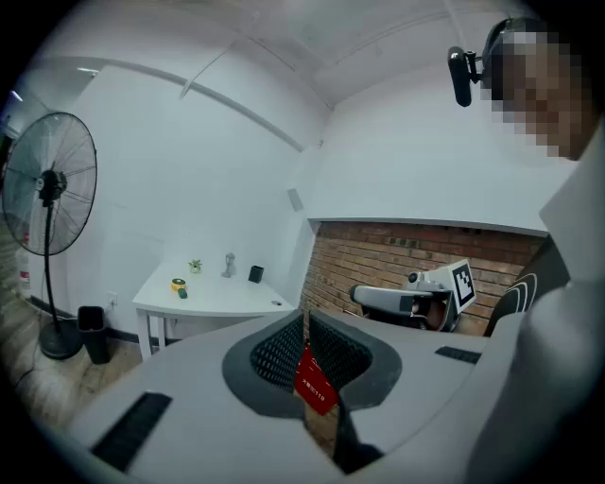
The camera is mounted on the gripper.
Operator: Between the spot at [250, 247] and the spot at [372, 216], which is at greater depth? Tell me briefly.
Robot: The more distant is the spot at [250, 247].
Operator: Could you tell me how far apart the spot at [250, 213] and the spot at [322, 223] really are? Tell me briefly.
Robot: Around 68.0 cm.
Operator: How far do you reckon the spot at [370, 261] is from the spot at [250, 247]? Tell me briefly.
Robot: Approximately 94.9 cm.
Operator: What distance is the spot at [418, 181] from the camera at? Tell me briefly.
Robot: Close to 68.7 cm.
